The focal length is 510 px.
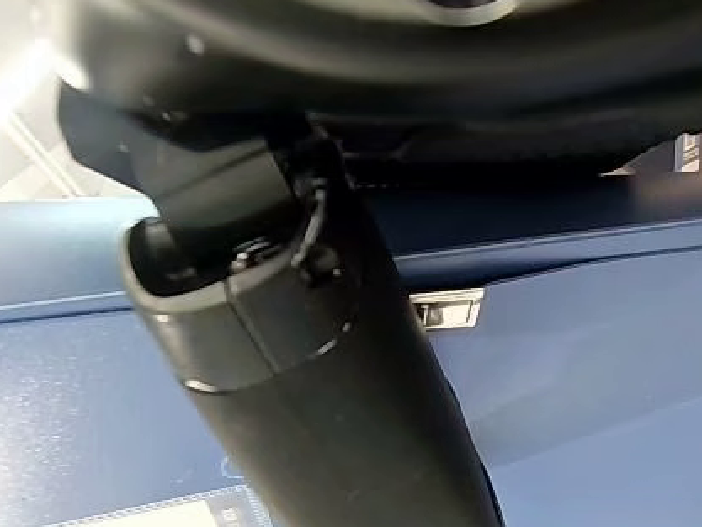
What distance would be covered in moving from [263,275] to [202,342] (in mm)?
12

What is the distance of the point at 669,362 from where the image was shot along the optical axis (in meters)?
0.10

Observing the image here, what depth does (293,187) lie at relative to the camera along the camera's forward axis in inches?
2.62

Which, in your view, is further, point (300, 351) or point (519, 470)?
point (519, 470)

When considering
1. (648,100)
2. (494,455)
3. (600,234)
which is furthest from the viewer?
(494,455)

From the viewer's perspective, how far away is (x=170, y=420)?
0.379ft

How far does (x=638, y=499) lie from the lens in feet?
0.40

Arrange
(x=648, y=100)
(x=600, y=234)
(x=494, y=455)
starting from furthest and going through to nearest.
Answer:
(x=494, y=455)
(x=600, y=234)
(x=648, y=100)

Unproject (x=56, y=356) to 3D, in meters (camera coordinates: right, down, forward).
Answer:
(-0.058, 0.019, 0.108)

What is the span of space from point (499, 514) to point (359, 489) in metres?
0.04

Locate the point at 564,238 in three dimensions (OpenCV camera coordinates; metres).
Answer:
(0.039, -0.005, 0.091)

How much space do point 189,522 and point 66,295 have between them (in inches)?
2.83

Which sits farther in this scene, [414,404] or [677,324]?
[677,324]

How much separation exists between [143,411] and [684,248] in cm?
11.7

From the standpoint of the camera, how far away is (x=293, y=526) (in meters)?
0.08

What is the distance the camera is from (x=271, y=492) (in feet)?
0.25

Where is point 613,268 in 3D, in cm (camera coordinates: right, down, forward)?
(5.1, 0.1, 9.5)

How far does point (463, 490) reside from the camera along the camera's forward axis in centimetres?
8.0

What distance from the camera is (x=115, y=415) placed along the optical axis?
11.6 centimetres

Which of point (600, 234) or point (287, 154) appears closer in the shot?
point (287, 154)

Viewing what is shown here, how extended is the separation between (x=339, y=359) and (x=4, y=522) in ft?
0.41

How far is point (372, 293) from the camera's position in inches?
2.71

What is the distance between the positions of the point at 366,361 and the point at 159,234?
0.03 meters
